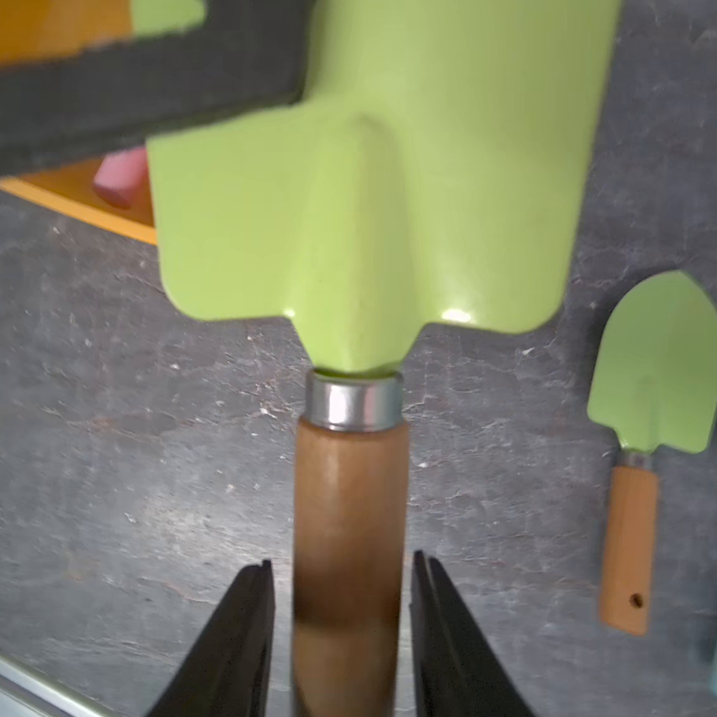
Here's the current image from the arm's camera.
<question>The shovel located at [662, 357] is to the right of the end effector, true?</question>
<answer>yes</answer>
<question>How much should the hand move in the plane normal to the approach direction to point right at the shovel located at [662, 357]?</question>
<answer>right: 195 mm, then down: 26 mm</answer>
